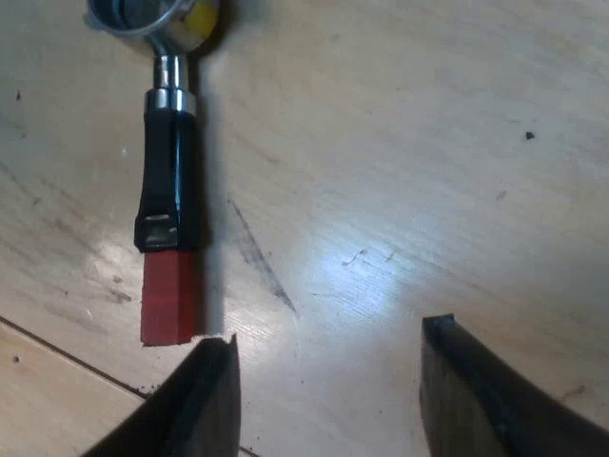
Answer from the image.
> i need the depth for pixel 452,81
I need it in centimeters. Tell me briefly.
About 27.8 cm from the camera.
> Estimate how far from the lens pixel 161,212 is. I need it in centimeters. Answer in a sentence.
It's roughly 28.4 cm from the lens.
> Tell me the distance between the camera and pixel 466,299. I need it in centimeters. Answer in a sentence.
It's roughly 27.3 cm from the lens.
